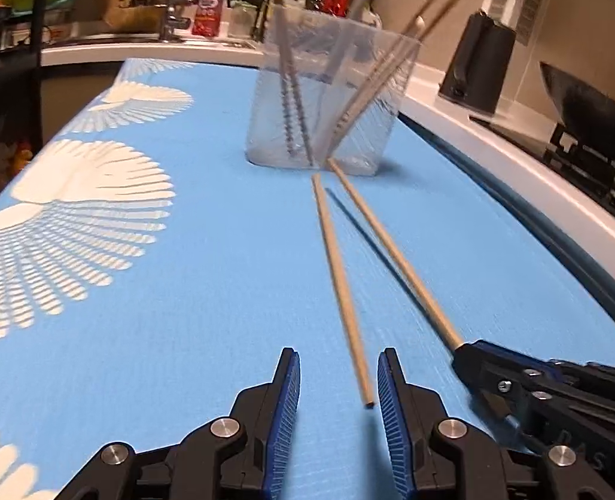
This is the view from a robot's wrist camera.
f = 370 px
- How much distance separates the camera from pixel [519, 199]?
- About 0.412 metres.
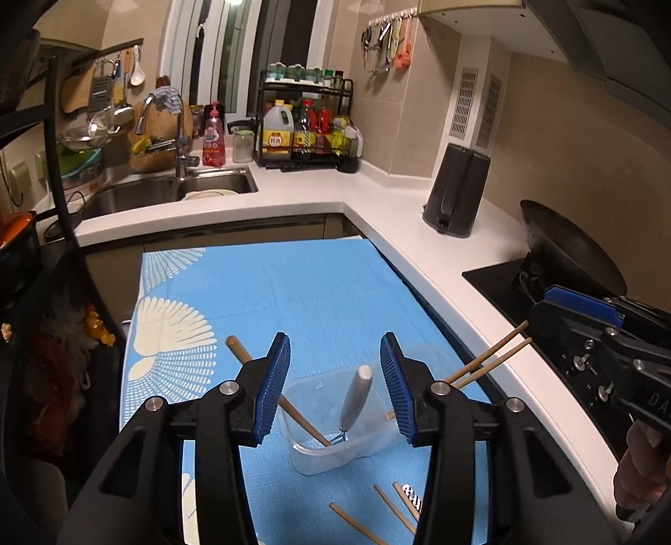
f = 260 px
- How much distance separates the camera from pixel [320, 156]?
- About 1.061 metres.
